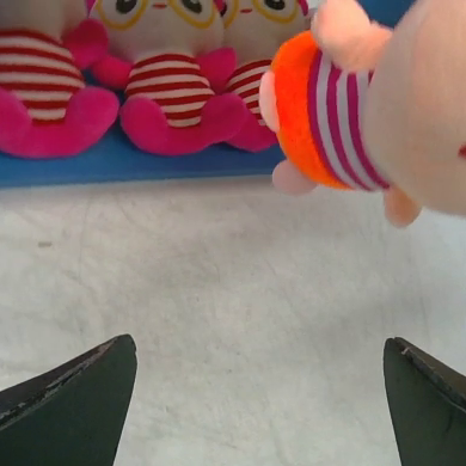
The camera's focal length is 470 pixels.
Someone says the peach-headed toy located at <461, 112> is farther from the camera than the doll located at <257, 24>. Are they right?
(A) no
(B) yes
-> A
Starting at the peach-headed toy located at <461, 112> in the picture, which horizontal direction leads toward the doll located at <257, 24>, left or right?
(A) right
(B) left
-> B
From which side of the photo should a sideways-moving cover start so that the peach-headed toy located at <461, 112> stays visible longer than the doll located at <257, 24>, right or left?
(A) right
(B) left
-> B
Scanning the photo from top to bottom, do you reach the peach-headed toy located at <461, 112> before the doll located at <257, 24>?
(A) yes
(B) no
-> B
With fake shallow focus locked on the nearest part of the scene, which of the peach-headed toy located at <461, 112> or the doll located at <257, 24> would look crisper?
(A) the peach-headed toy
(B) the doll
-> A
